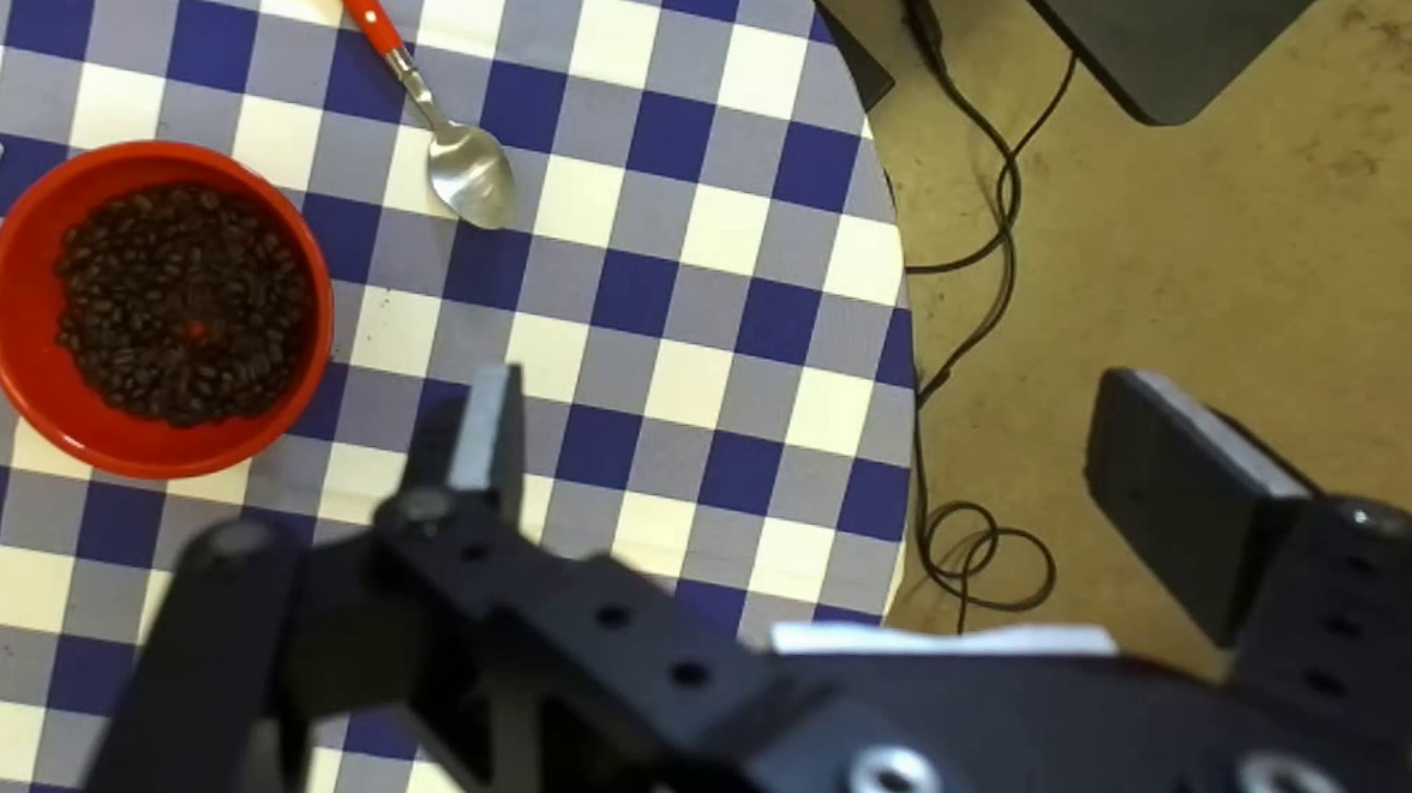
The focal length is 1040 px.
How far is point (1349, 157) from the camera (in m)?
1.41
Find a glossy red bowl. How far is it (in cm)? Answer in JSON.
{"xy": [133, 445], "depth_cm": 50.8}
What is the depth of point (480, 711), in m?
0.11
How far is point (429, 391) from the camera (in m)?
0.56
